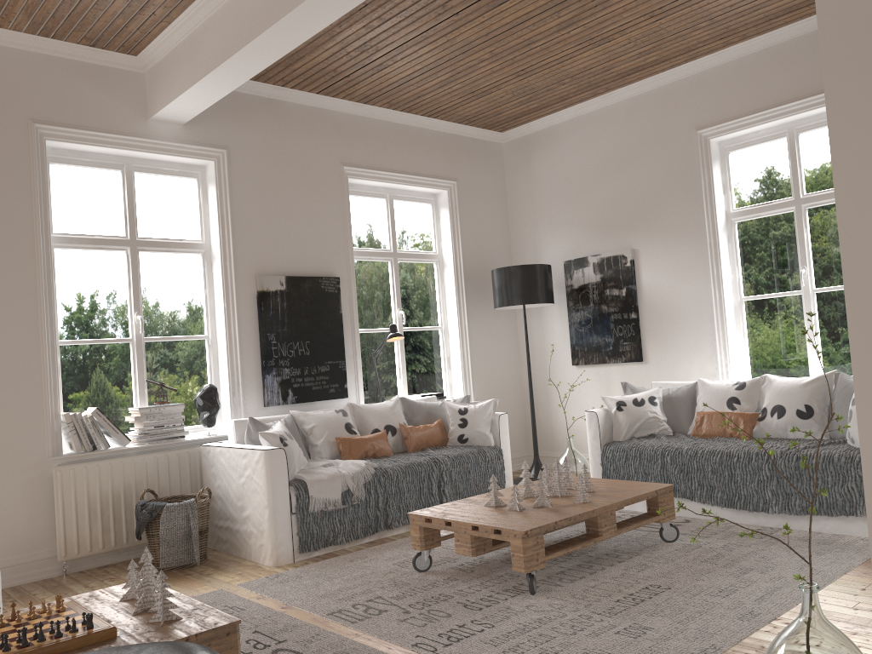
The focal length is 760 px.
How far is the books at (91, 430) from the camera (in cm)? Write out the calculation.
Opposite edges: (84, 414), (98, 449)
True size ≈ 22.0 cm
Size in pixels = sqrt((98 - 84)^2 + (449 - 414)^2) = 38 px
Depth = focal length * true size / size in pixels = 760 * 22.0 / 38 = 440.0 cm
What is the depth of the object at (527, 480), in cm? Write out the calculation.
Opposite edges: (525, 461), (533, 498)
True size ≈ 19.8 cm
Size in pixels = sqrt((533 - 525)^2 + (498 - 461)^2) = 38 px
Depth = focal length * true size / size in pixels = 760 * 19.8 / 38 = 396.0 cm
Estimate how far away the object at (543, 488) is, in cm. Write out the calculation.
Opposite edges: (546, 469), (538, 508)
True size ≈ 19.3 cm
Size in pixels = sqrt((546 - 538)^2 + (508 - 469)^2) = 40 px
Depth = focal length * true size / size in pixels = 760 * 19.3 / 40 = 366.7 cm
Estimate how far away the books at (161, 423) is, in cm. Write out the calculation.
Opposite edges: (133, 426), (183, 421)
True size ≈ 31.7 cm
Size in pixels = sqrt((183 - 133)^2 + (426 - 421)^2) = 50 px
Depth = focal length * true size / size in pixels = 760 * 31.7 / 50 = 481.8 cm
